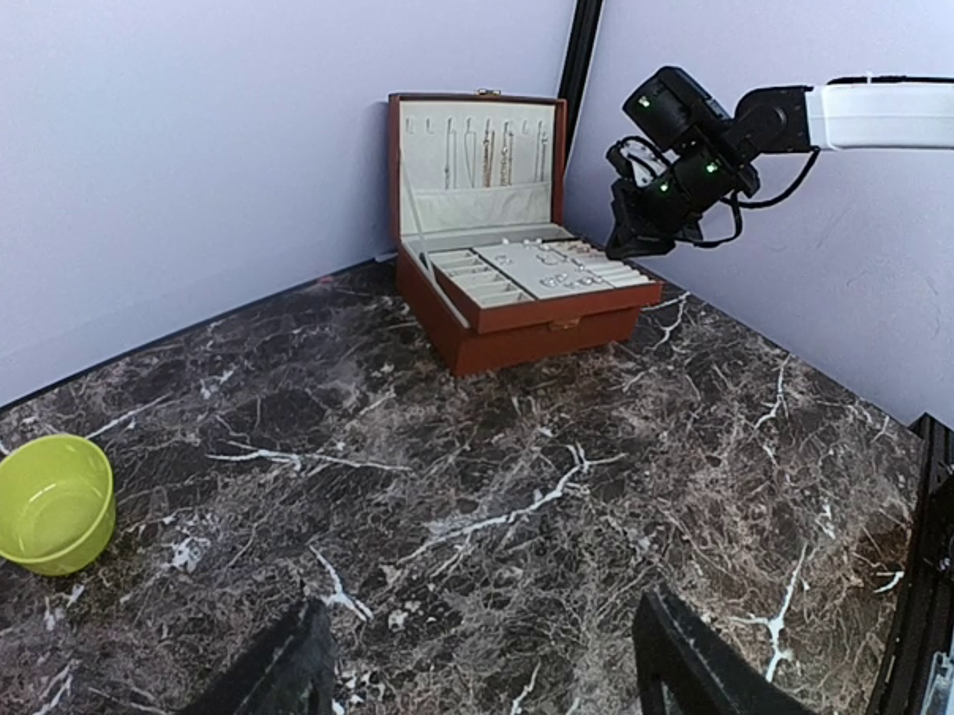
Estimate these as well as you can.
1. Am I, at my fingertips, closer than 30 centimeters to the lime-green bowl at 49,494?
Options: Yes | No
No
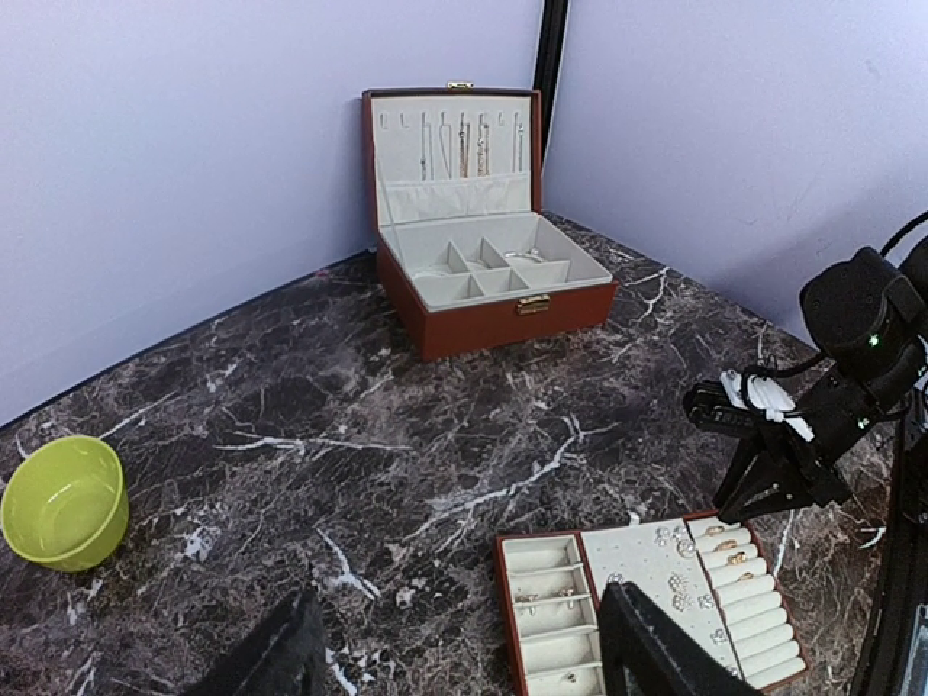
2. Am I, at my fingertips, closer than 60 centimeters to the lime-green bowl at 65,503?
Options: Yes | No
Yes
